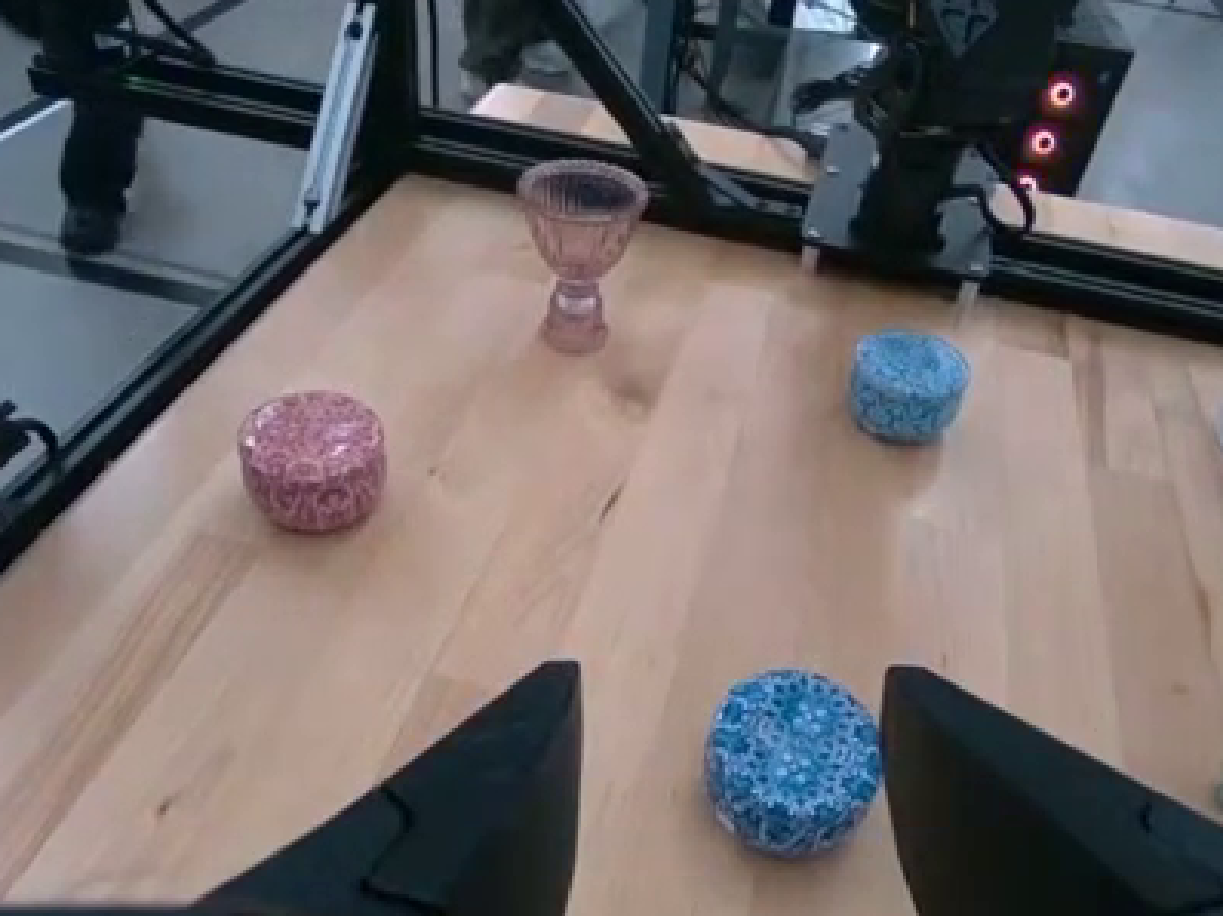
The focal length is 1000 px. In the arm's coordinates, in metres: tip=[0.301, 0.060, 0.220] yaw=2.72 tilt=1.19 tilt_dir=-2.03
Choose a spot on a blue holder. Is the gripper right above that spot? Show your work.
Blue holder: at (911, 370)
Going straight down, the gripper lands: below the image
Error right in the image ≈ 0.147 m
Error up in the image ≈ 0.377 m
Image right, in the arm's axes = (cos(yaw), sin(yaw)) = (cos(2.72), sin(2.72)) = (-0.912, 0.409)
Image up, in the arm's axes = (-sin(yaw), cos(yaw)) = (-0.409, -0.912)
Move = error right · image right + error up · image up = 0.147 · (-0.912, 0.409) + 0.377 · (-0.409, -0.912) = (-0.288, -0.284) m
New position = tip + move = (0.301, 0.060) + (-0.288, -0.284) = (0.013, -0.224) m
Length of the move = √((-0.288)² + (-0.284)²) = 0.404 m
Lined up (within 0.02 m)? 0.404 ≥ 0.02, so no
